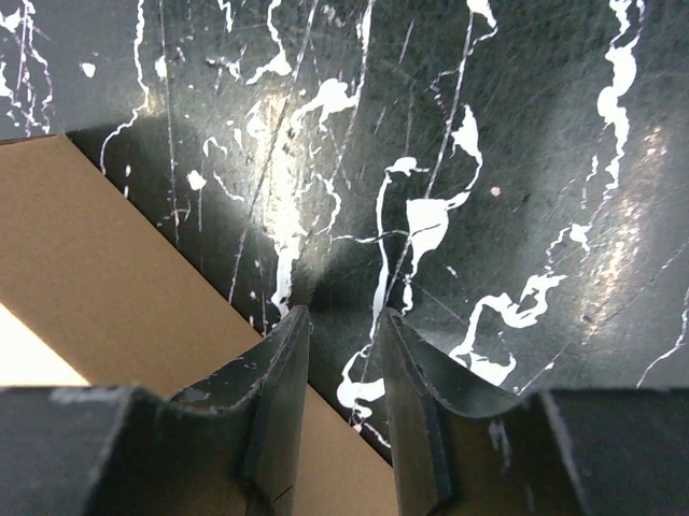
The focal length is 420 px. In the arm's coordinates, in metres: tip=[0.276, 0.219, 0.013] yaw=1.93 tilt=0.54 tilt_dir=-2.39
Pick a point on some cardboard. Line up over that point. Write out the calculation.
Cardboard: pixel (106, 305)
Where the gripper would land: (347, 310)
Gap right in the image ≈ -0.067 m
Gap up in the image ≈ 0.015 m
Image right, in the arm's axes = (cos(yaw), sin(yaw)) = (cos(1.93), sin(1.93)) = (-0.352, 0.936)
Image up, in the arm's axes = (-sin(yaw), cos(yaw)) = (-0.936, -0.352)
Move = gap right * image right + gap up * image up = -0.067 * (-0.352, 0.936) + 0.015 * (-0.936, -0.352) = (0.010, -0.068) m
Goal = tip + move = (0.276, 0.219) + (0.010, -0.068) = (0.286, 0.151) m
Distance to move = sqrt(0.010^2 + (-0.068)^2) = 0.069 m
Lined up before the move (within 0.02 m)? 0.069 >= 0.02, so no
